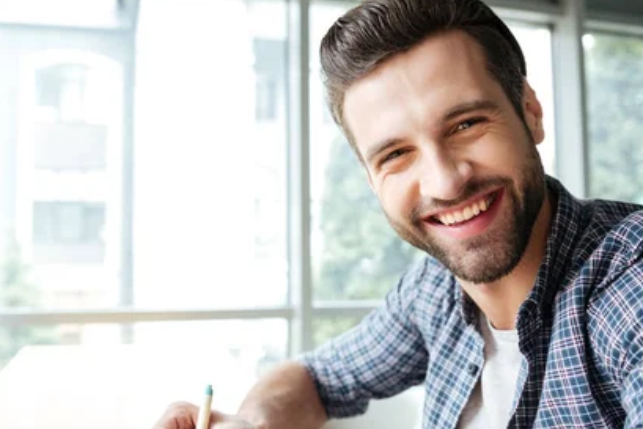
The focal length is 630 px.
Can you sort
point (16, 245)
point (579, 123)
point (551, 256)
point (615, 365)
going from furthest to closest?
point (579, 123) > point (16, 245) > point (551, 256) > point (615, 365)

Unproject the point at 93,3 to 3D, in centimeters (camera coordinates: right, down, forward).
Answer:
(-114, -105, 314)

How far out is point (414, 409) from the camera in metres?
1.84

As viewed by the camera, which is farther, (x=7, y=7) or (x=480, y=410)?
(x=7, y=7)

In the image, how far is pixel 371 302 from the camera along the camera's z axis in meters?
3.47

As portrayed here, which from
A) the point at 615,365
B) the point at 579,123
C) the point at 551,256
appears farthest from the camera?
the point at 579,123

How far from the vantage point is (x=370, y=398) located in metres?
1.41

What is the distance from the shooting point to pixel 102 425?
1.19 metres

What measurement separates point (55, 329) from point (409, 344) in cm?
222

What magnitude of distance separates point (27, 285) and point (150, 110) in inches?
41.2

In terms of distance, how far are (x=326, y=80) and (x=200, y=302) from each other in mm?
2237

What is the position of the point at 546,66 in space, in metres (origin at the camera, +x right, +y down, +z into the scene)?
(1.35, -0.89, 3.91)

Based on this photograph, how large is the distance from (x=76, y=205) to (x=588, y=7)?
3.16 m

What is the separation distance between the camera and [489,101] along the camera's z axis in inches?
42.3

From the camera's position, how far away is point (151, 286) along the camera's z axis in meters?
3.16

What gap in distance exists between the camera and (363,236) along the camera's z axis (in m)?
3.50

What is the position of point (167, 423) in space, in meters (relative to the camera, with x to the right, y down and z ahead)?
(-0.24, 0.33, 0.99)

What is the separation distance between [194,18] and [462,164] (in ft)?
8.45

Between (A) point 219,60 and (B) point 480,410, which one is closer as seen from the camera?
(B) point 480,410

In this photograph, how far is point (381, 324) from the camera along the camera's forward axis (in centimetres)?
140

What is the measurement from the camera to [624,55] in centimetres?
399

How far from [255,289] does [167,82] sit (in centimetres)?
116
